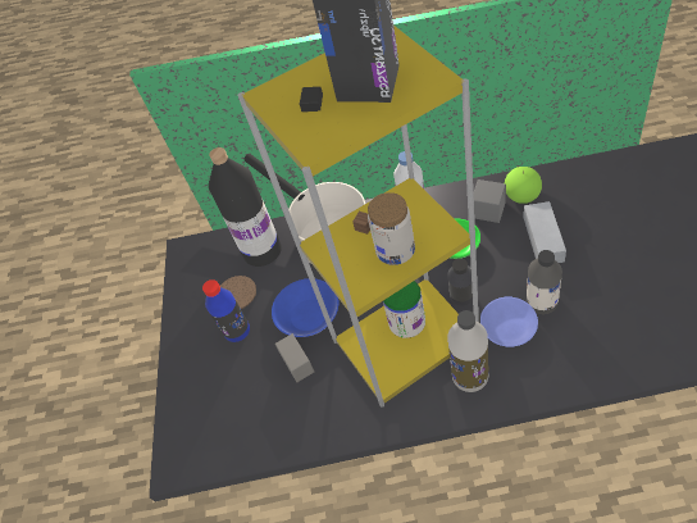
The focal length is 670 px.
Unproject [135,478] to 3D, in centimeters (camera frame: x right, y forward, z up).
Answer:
(-68.9, 229.8, -70.3)

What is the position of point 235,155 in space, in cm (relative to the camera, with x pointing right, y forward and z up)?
(-30.4, 183.3, 28.6)

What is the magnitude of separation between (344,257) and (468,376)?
0.331m

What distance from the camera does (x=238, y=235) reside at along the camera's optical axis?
55.99 inches

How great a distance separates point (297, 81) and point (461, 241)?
0.369 meters

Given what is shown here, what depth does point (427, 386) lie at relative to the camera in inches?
50.03

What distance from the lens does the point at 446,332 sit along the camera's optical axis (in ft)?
4.303

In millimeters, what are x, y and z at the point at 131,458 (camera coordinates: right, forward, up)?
(-716, 2342, -650)

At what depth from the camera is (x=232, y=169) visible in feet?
4.287

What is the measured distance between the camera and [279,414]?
1.294m

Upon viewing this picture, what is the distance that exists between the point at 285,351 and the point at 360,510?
99.4cm

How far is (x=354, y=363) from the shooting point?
131.0 centimetres

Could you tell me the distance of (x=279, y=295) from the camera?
141.2cm

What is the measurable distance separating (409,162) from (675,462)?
1.482m

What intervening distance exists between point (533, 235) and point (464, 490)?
1.026 m

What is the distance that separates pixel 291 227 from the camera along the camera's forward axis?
106.1cm

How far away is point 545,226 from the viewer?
4.546 feet

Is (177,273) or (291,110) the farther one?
(177,273)

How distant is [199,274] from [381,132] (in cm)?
84.9
